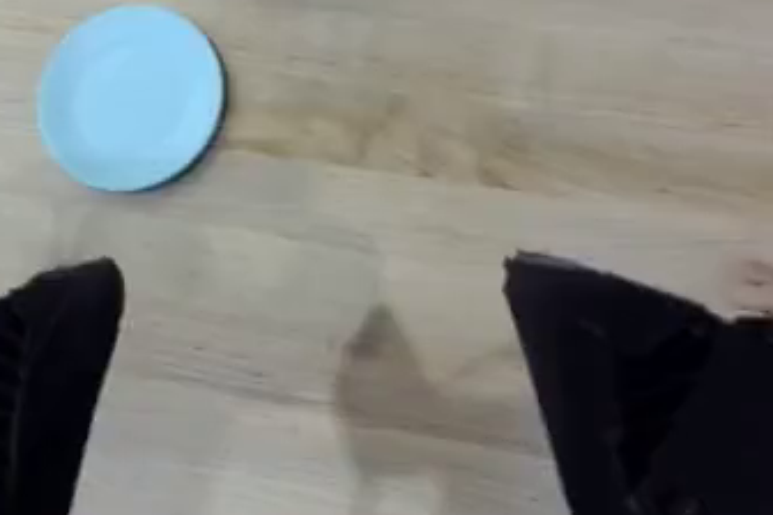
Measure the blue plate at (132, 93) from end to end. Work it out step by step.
Real span ≈ 11.6 cm
Edge pixels: (37, 98), (224, 98)
Apparent span = 224 - 37 = 187 px
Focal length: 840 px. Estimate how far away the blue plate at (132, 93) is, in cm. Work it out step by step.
Depth = focal length * real span / apparent span = 840 * 11.6 / 187 = 52.1 cm
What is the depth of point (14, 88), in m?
0.52
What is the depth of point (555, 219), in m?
0.45
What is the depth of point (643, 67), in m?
0.46
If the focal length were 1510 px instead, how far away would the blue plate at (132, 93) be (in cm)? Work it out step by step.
Depth = focal length * real span / apparent span = 1510 * 11.6 / 187 = 93.7 cm
